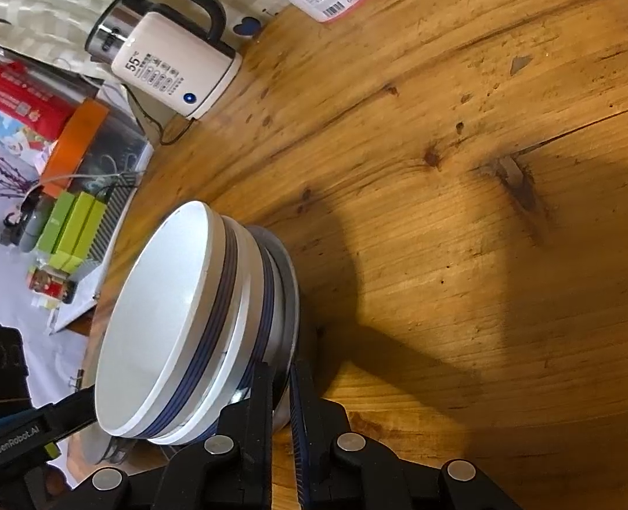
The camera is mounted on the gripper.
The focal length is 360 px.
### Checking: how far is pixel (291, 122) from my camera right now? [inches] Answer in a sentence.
Pixel (291, 122) has a depth from the camera of 11.5 in.

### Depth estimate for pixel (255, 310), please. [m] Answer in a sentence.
Measured from the camera, pixel (255, 310) is 0.125 m away.

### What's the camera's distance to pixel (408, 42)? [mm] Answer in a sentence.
Pixel (408, 42) is at a depth of 224 mm.

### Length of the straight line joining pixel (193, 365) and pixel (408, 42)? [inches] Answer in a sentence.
A straight line from pixel (193, 365) to pixel (408, 42) would be 9.9 in long.

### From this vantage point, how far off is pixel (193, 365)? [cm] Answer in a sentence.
The distance between the lens and pixel (193, 365) is 11.1 cm.

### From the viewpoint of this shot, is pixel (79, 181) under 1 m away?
yes

